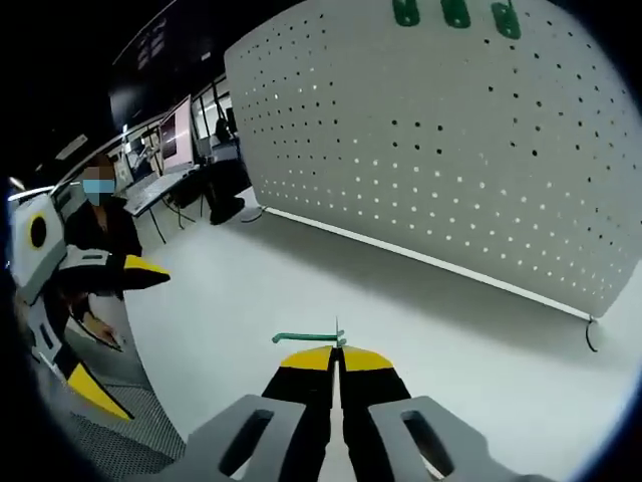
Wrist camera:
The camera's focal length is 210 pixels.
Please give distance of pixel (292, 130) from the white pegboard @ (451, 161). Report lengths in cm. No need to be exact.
That's roughly 22 cm.
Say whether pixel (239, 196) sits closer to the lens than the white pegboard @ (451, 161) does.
no
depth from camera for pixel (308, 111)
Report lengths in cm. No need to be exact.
I'd say 24 cm.
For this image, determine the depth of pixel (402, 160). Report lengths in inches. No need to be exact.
9 in or so.
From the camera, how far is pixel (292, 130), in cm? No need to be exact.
28 cm.
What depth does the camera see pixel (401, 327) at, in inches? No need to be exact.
8 in.
